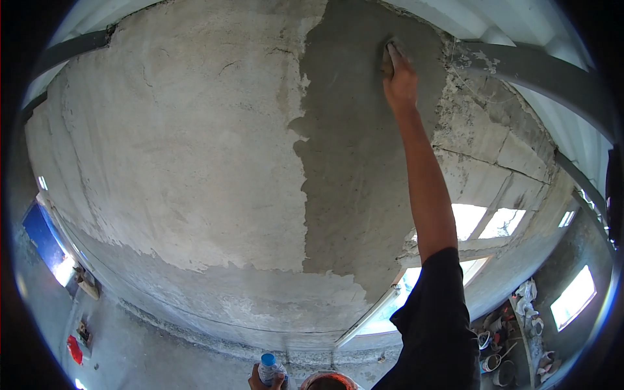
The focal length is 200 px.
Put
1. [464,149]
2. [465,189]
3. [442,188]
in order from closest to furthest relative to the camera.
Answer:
1. [442,188]
2. [464,149]
3. [465,189]

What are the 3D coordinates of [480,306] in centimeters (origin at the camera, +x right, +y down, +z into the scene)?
(187.9, 127.7, 141.2)

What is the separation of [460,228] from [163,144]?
1318 mm

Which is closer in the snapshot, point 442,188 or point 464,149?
point 442,188

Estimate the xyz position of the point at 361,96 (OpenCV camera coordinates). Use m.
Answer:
(0.106, -0.225, 0.412)

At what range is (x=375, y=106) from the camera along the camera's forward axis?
0.426 meters

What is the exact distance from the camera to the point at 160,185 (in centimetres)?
54.3

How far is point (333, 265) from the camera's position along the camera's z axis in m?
0.790

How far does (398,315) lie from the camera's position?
0.272 m

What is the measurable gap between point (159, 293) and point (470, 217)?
7.443 feet

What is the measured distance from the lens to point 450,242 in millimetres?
265

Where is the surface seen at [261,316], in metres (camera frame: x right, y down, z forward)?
(-0.365, 0.818, 1.133)

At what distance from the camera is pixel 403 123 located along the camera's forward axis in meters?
0.329

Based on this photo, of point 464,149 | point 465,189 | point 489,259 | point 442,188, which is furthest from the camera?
point 489,259

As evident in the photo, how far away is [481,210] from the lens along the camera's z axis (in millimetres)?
922

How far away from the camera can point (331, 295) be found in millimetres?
953

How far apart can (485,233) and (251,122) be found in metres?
1.200

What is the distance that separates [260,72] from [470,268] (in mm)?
1593

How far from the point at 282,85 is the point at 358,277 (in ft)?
2.669

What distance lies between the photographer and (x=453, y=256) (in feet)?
0.773

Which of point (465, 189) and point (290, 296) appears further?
point (290, 296)

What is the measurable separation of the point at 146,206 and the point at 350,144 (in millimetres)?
798
